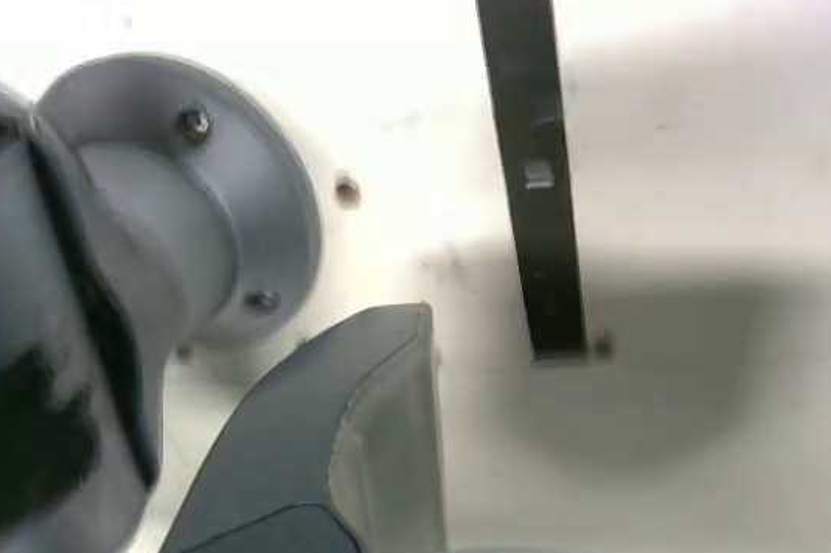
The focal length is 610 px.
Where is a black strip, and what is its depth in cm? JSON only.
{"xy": [514, 19], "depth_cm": 16.1}
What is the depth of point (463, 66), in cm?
17.0
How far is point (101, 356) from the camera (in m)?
0.144
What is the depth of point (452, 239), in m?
0.202
